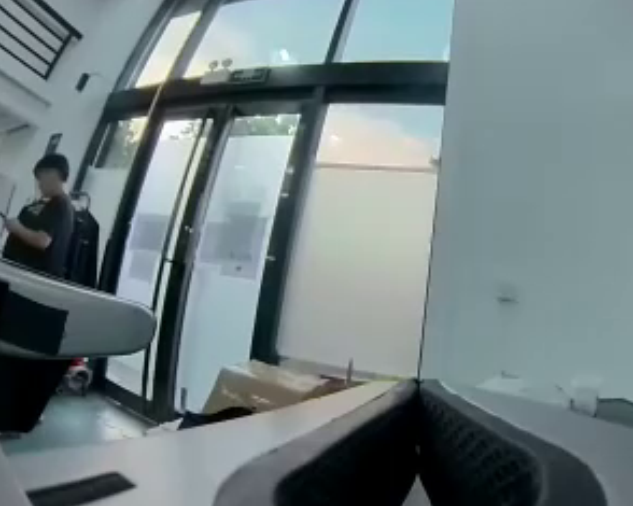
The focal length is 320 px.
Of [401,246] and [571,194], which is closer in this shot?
[571,194]

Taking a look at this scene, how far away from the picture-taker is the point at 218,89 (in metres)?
2.62

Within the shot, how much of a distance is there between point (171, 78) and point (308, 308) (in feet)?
8.54

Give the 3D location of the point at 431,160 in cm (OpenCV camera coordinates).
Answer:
(70.0, -58.5, 190.1)

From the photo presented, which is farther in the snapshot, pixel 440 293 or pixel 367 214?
pixel 367 214

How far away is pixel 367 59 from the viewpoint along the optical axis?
2249 millimetres

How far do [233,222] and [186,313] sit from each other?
724 millimetres

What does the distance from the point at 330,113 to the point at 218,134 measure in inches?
36.34

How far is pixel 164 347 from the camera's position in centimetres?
239.1

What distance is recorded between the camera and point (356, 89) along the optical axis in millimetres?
2167

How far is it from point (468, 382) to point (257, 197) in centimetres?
176.4

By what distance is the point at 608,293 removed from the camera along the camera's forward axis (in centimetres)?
110.5

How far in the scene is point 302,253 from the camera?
2.12 metres

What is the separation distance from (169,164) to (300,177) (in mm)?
1310

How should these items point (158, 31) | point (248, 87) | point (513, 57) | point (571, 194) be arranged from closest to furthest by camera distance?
point (571, 194) < point (513, 57) < point (248, 87) < point (158, 31)

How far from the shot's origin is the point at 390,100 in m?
2.10

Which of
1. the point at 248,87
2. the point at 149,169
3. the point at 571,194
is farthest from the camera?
the point at 149,169

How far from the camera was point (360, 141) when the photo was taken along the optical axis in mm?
2126

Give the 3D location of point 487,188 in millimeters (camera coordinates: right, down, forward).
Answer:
(828, -319, 1428)

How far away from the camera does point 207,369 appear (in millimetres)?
2257

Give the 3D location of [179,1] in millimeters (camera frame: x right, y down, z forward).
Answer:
(-1907, -3010, 3522)

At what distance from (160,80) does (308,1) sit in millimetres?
1657

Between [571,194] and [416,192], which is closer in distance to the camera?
[571,194]
